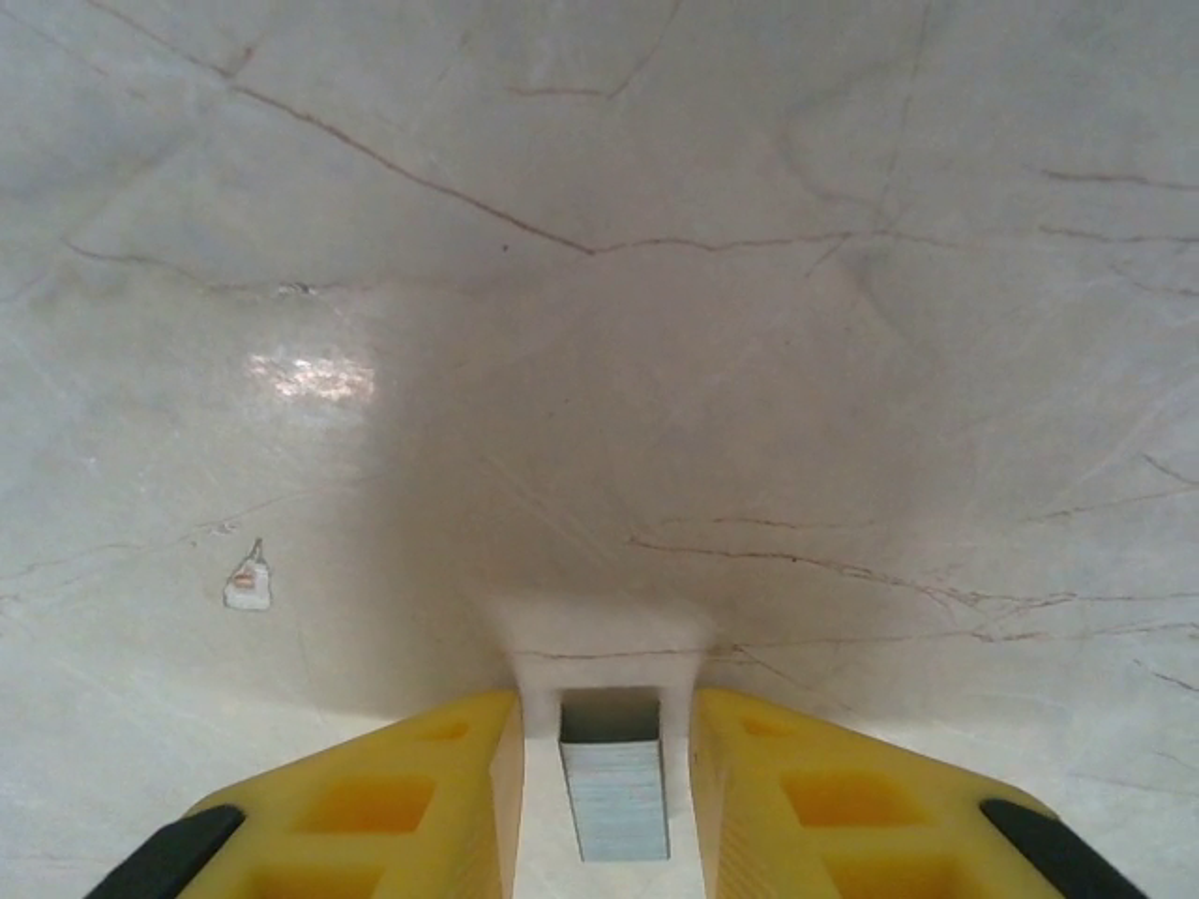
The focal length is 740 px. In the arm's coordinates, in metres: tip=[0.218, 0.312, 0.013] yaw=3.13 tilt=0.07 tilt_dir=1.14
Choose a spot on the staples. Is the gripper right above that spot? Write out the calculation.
Staples: pixel (615, 796)
Spot straight below the gripper: (602, 729)
Error right in the picture ≈ 0.002 m
Error up in the picture ≈ -0.011 m
Picture right, in the arm's axes = (cos(yaw), sin(yaw)) = (cos(3.13), sin(3.13)) = (-1.000, 0.012)
Picture up, in the arm's axes = (-sin(yaw), cos(yaw)) = (-0.012, -1.000)
Move = error right × picture right + error up × picture up = 0.002 × (-1.000, 0.012) + (-0.011) × (-0.012, -1.000) = (-0.002, 0.011) m
New position = tip + move = (0.218, 0.312) + (-0.002, 0.011) = (0.216, 0.323) m
Length of the move = √((-0.002)² + 0.011²) = 0.011 m
Lined up (within 0.02 m)? 0.011 < 0.02, so yes
